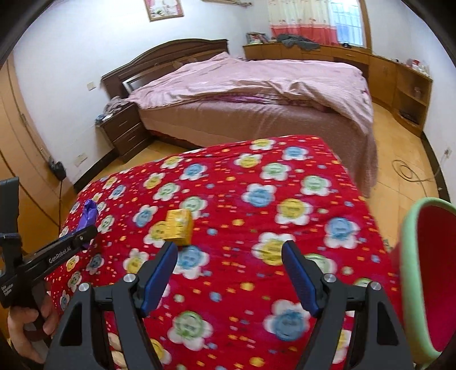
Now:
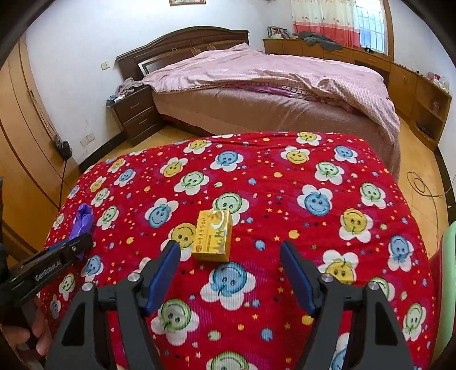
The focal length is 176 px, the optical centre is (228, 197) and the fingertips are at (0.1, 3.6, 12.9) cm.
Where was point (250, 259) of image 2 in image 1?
[204, 242]
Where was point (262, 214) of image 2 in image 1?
[215, 210]
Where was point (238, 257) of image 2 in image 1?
[196, 241]
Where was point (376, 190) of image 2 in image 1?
[320, 180]
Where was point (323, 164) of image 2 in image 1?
[271, 165]
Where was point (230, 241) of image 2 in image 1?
[191, 231]
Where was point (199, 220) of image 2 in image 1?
[168, 217]
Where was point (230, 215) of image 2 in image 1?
[191, 212]
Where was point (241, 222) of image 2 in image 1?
[201, 217]
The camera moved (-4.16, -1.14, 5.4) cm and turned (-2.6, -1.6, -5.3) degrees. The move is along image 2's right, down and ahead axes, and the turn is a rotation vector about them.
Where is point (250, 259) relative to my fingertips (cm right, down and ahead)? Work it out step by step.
In image 1: (204, 242)
Lens distortion: too large to triangulate
Depth by eye ≈ 13.1 cm
Right of the camera ≈ 1.7 cm
Down from the camera ≈ 4.9 cm
From the fingertips = (right, down, depth) - fingertips = (1.7, 4.9, 13.1) - (0.1, 3.6, 12.9) = (1.6, 1.3, 0.2) cm
Between the fingers? maybe
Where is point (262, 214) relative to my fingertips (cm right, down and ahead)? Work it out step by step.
In image 1: (215, 210)
Lens distortion: small
Without the rotation = (215, 210) rotated by (2.6, 1.6, 5.3) degrees = (219, 201)
Disparity in x = 219 - 262 = -43 px
Pixels from centre = 219 - 228 = -9 px
Depth = (focal length · move right - pixels from centre · move ahead) / disparity = (176 · (-4.16) - (-9) · 5.4) / (-43) = (-732.16 - (-48.6)) / (-43) = -683.56 / (-43) = 15.9 cm
Right of the camera = (x - centre x) · depth / focal length = (262 - 228) · 15.9 / 176 = 3.1 cm
Down from the camera = (y - centre y) · depth / focal length = (214 - 197) · 15.9 / 176 = 1.5 cm
From the fingertips = (right, down, depth) - fingertips = (3.1, 1.5, 15.9) - (0.1, 3.6, 12.9) = (3.0, -2.1, 3.0) cm
Between the fingers? no
